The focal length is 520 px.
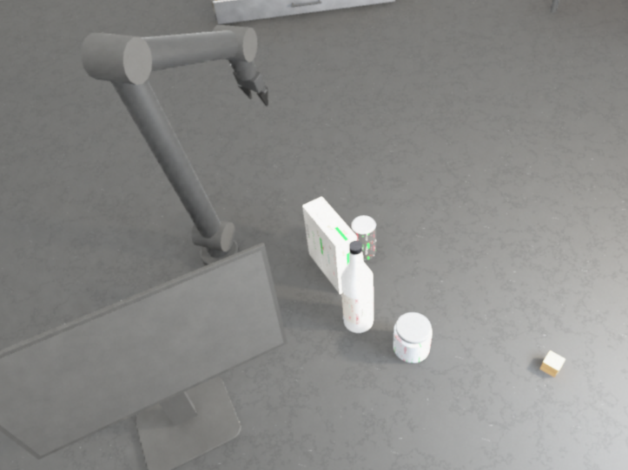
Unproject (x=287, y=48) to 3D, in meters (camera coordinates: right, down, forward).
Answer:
(-0.118, -0.843, 2.372)

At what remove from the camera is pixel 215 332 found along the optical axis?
1.034 m

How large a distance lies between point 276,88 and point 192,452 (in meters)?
1.479

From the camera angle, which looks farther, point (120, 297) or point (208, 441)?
point (120, 297)

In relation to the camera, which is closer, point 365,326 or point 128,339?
point 128,339

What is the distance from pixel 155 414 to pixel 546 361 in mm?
924

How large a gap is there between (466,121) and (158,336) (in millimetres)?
1396

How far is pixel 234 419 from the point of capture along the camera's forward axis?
1.216 m

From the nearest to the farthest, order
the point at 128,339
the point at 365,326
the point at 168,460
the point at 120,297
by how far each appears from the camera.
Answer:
the point at 128,339, the point at 168,460, the point at 365,326, the point at 120,297

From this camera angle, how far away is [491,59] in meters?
2.172

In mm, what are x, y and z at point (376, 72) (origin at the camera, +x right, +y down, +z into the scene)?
(260, -677, 2179)

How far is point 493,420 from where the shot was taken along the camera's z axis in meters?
1.174

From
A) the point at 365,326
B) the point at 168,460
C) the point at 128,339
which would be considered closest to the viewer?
the point at 128,339

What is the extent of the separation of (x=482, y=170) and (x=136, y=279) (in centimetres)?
114.2

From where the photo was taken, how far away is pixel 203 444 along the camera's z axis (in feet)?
3.880

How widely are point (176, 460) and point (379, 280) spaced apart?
2.231 feet

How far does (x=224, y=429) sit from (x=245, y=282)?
17.00 inches

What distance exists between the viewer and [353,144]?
1873 mm

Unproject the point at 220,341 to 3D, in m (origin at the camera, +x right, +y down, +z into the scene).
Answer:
(-0.189, 0.215, 1.060)

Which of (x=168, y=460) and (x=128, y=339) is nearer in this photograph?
(x=128, y=339)

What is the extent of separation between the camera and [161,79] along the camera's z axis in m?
2.287

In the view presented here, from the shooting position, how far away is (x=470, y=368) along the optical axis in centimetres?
126.1

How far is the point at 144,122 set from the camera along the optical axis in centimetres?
107.9
